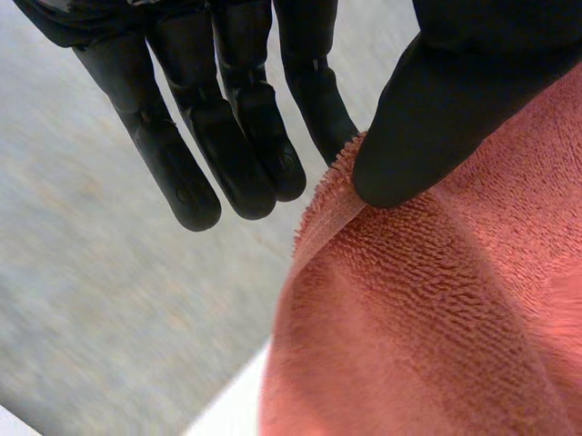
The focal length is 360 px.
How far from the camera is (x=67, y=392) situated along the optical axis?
564 mm

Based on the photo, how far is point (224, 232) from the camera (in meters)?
0.628

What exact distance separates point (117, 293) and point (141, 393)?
17.4 centimetres

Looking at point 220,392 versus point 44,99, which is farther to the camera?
point 220,392

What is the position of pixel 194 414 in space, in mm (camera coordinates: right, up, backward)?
(-170, -338, -618)

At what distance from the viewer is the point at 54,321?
0.558 meters

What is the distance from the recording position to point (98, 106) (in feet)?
1.870

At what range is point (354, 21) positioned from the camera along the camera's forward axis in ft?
2.261

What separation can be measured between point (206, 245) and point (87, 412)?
12.92 inches

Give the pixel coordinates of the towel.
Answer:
(436,318)

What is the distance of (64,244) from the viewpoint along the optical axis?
56.0cm

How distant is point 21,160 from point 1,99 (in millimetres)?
94

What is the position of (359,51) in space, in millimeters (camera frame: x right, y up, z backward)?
(132, 332, -693)

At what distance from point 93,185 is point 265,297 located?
34.5 centimetres

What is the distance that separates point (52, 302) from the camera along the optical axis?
55.6 cm

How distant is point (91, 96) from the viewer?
0.567 m
